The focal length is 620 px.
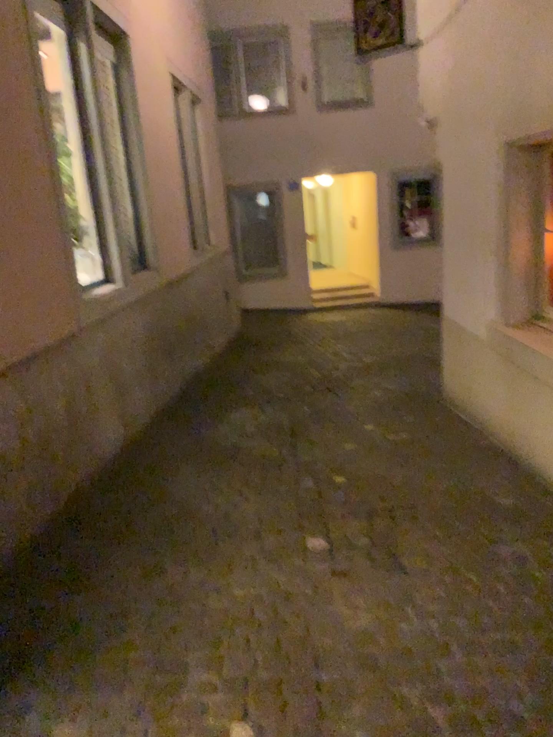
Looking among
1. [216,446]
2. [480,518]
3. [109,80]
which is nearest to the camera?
[480,518]

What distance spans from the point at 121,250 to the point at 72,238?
95 centimetres

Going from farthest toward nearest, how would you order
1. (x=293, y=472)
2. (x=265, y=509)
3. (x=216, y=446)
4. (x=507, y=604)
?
1. (x=216, y=446)
2. (x=293, y=472)
3. (x=265, y=509)
4. (x=507, y=604)

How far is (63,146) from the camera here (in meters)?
3.90

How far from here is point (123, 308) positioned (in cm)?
465

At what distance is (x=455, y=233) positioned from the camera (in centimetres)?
452

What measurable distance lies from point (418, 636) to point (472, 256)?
272 cm

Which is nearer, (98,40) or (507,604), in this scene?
(507,604)

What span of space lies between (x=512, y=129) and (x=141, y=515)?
113 inches

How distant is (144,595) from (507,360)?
2422 mm

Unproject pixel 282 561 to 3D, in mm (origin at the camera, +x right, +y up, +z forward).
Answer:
(31, -875, 2678)

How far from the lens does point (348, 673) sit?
1913 millimetres

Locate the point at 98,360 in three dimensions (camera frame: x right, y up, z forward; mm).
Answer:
(-1156, 3, 4012)

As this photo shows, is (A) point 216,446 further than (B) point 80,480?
Yes

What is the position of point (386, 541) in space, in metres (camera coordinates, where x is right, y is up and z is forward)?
(0.50, -0.82, 2.79)

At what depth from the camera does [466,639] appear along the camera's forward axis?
202cm

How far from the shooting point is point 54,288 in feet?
11.3

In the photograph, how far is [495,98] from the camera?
3467 mm

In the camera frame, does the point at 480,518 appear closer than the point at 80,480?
Yes

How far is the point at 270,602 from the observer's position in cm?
235

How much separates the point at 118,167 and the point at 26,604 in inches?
138

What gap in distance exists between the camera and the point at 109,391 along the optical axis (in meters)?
4.16

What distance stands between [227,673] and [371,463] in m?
2.10
